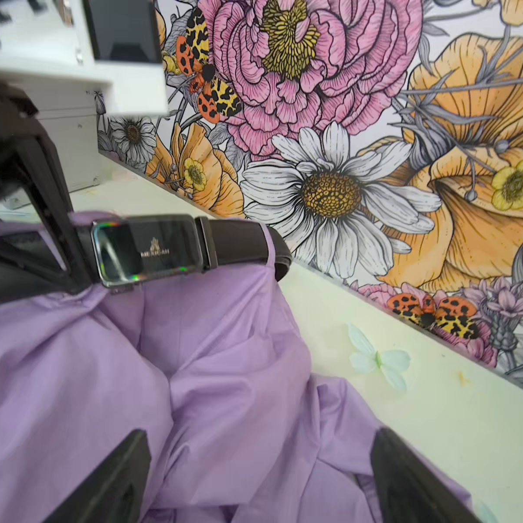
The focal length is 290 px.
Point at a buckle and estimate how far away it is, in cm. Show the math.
Pixel: (144, 247)
Edges: (95, 255), (204, 244)
Size in pixels = sqrt((204 - 95)**2 + (255 - 244)**2) = 110 px
Actual size ~ 7.3 cm
Distance = focal length * actual size / size in pixels = 290 * 7.3 / 110 = 19.2 cm
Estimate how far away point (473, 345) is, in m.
0.53
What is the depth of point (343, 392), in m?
0.31
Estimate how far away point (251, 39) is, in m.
0.46
